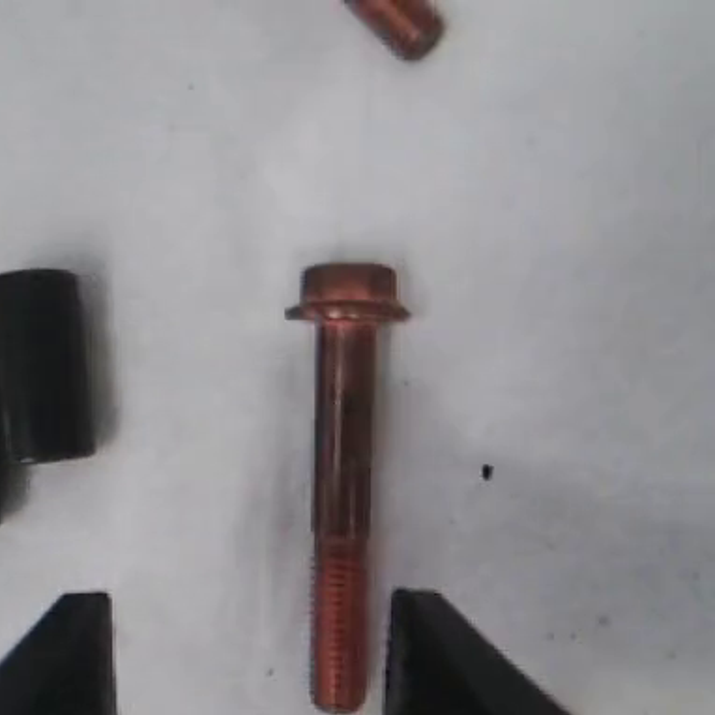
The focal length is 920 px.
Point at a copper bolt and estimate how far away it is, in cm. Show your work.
Position in the image: (349, 300)
Edge pixels: (347, 264), (347, 712)
Apparent size = 712 - 264 = 448 px
Physical size ≈ 8.4 cm
Depth = focal length * physical size / apparent size = 920 * 8.4 / 448 = 17.2 cm
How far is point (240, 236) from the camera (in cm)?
19.1
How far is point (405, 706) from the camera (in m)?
0.11
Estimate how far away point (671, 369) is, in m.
0.18
